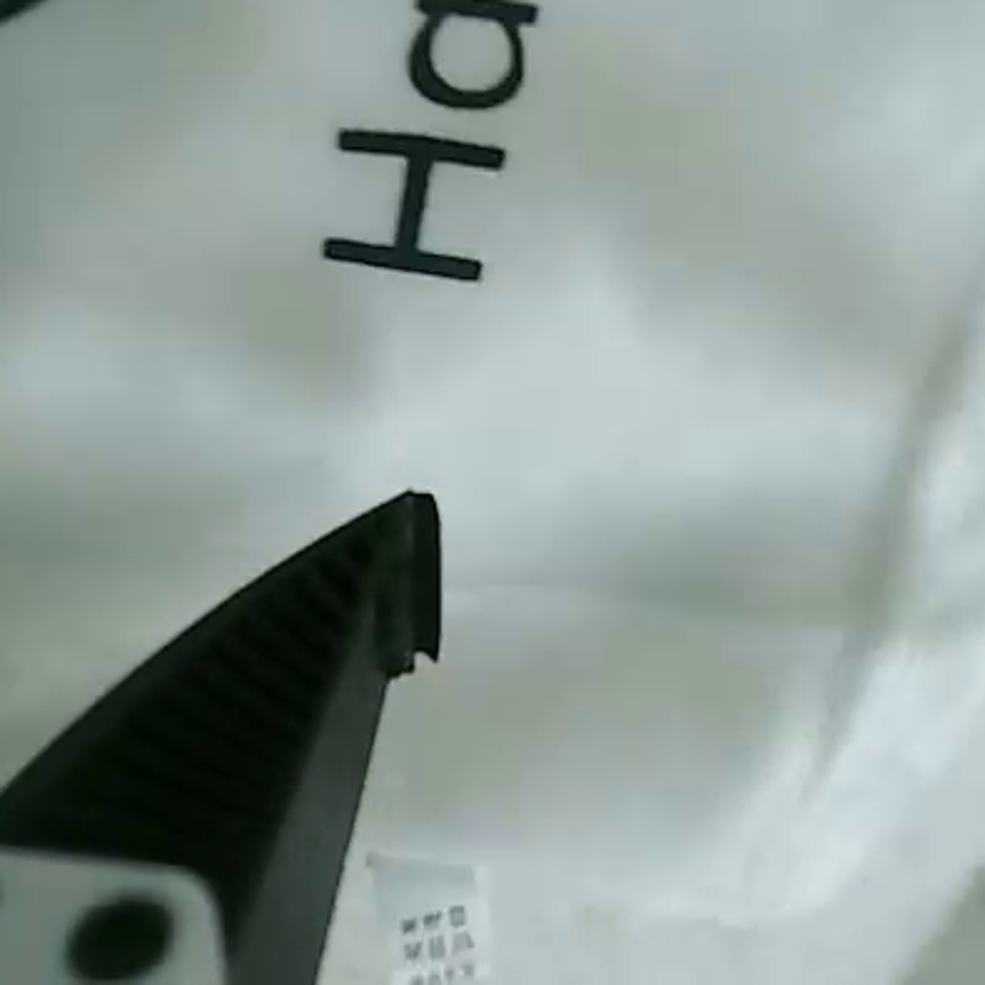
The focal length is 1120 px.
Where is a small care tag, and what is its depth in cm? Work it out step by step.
Pixel: (447, 891)
Edges: (380, 918), (487, 918)
Apparent span = 487 - 380 = 107 px
Physical span ≈ 2.0 cm
Distance from the camera = focal length × physical span / apparent span = 1120 × 2.0 / 107 = 20.9 cm
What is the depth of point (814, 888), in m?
0.206
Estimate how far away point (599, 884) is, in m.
0.207
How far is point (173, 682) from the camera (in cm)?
10.1
